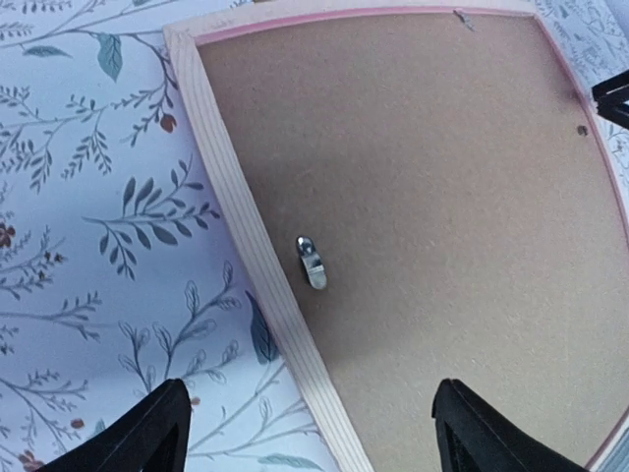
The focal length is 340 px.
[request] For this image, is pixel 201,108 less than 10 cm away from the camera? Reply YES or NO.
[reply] NO.
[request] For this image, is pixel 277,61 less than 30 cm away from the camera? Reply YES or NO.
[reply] YES.
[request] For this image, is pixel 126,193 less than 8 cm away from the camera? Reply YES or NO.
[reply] NO.
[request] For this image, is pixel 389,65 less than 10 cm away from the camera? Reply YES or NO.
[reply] NO.
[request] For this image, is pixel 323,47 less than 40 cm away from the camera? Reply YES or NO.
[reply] YES.
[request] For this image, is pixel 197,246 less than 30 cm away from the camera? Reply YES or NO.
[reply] YES.
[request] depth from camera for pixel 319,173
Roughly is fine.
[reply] About 16 cm.
